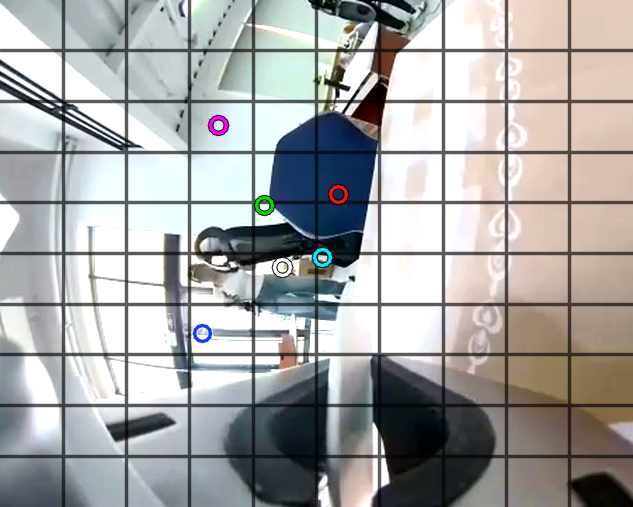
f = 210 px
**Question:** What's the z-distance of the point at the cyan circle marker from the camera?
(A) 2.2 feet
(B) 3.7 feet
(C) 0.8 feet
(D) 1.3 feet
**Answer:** B

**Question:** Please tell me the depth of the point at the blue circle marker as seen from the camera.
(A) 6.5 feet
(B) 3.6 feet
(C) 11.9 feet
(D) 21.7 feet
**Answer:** C

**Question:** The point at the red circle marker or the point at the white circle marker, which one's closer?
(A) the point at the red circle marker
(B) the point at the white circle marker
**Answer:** A

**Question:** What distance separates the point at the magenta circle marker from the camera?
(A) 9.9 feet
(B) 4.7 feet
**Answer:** A

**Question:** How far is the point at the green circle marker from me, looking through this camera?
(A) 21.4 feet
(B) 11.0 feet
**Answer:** B

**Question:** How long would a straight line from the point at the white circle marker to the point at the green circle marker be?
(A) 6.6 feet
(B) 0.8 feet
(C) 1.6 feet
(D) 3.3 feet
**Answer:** D

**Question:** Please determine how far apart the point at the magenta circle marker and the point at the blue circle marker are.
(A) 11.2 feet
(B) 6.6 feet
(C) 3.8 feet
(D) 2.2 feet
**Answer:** A

